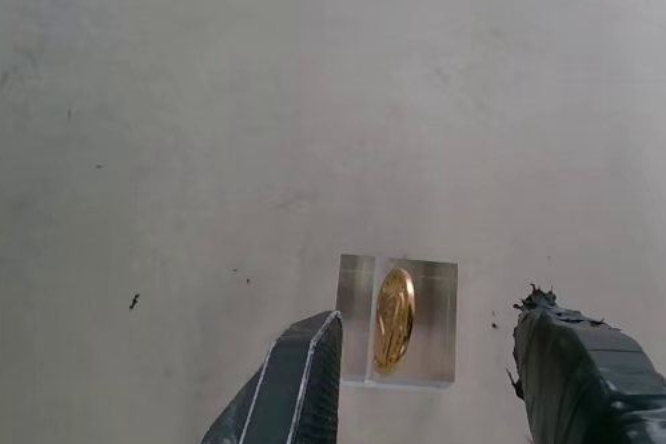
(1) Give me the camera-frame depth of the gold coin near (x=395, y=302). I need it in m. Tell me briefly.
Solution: The gold coin near (x=395, y=302) sits 0.133 meters from the camera.
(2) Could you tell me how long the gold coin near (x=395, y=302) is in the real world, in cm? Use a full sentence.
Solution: End to end, the gold coin near (x=395, y=302) spans about 2.7 centimeters.
